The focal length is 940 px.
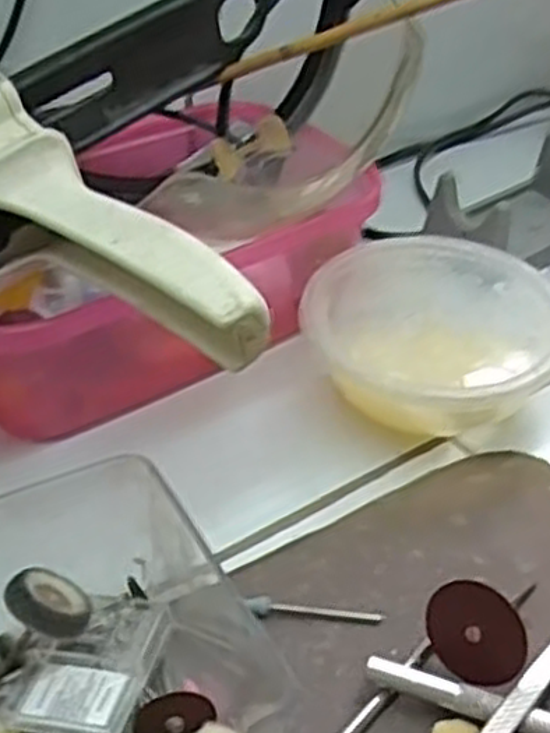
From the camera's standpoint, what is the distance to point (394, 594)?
306mm

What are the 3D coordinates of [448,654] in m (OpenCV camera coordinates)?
(0.054, 0.089, 0.283)

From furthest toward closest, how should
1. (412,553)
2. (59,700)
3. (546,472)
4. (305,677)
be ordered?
(546,472), (412,553), (305,677), (59,700)

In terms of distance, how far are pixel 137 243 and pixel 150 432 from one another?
98 millimetres

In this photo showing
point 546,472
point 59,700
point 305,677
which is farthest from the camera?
point 546,472

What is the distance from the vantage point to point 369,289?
0.38 meters

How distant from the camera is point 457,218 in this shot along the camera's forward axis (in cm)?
45.4

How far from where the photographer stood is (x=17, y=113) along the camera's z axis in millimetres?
318

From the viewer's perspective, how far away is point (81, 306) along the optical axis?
0.34 m

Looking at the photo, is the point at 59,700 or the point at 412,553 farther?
the point at 412,553

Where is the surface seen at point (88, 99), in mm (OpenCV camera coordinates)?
(-67, -97, 354)

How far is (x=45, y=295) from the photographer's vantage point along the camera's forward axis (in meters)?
0.34

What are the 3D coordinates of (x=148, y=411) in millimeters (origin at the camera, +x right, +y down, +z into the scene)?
(-48, 17, 364)

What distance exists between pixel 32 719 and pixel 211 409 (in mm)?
148

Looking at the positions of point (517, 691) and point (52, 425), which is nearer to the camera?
point (517, 691)

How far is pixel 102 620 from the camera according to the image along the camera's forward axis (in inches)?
10.70

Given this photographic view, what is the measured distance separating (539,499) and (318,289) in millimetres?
120

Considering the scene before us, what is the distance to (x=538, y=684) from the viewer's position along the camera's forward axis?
268 mm

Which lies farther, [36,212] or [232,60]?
[232,60]

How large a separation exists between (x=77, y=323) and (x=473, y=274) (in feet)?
0.54

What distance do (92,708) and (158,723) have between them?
18 mm

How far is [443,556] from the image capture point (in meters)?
0.32
